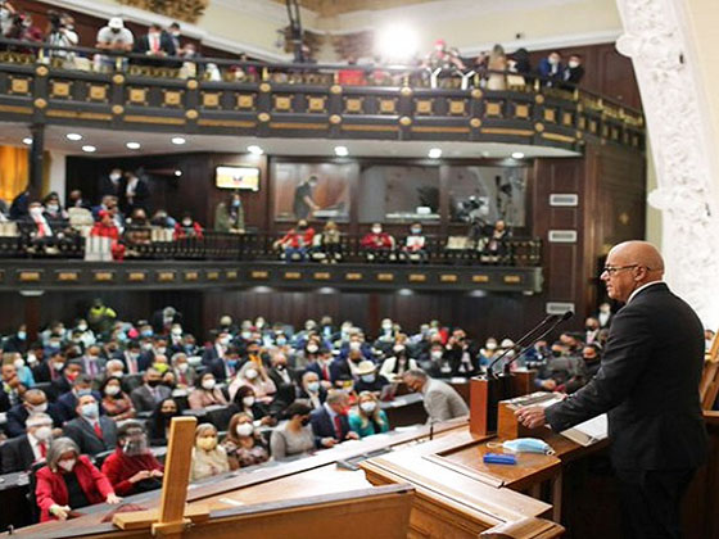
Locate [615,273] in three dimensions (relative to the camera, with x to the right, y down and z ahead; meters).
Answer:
(1.13, 0.02, 3.73)

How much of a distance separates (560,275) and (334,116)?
6866 millimetres

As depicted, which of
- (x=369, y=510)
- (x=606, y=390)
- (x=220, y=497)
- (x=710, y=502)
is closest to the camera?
(x=369, y=510)

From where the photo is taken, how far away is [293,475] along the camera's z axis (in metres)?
5.31

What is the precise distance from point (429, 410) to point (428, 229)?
14.1 m

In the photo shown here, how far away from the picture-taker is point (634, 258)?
369 cm

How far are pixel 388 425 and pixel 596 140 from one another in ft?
39.1

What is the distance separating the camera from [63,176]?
78.6 ft

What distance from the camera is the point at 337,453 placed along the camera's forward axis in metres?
6.05

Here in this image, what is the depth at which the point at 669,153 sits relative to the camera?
27.6 feet

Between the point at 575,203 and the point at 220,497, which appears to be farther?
the point at 575,203

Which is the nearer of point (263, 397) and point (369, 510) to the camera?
point (369, 510)

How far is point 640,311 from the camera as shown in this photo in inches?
139

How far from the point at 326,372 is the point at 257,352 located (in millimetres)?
1608

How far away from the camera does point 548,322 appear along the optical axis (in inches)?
161

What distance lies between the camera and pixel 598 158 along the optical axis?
2055 centimetres

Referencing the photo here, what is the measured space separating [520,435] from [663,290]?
0.89m

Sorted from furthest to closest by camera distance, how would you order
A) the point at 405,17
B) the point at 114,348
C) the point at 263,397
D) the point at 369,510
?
the point at 405,17, the point at 114,348, the point at 263,397, the point at 369,510

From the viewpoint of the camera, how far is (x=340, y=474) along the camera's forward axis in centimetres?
515

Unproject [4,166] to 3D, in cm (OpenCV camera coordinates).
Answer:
(-950, -277, 2306)

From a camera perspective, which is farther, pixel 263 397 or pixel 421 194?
pixel 421 194

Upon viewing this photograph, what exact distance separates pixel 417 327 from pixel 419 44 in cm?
880

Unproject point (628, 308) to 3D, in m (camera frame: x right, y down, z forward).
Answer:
(1.13, 0.16, 3.55)
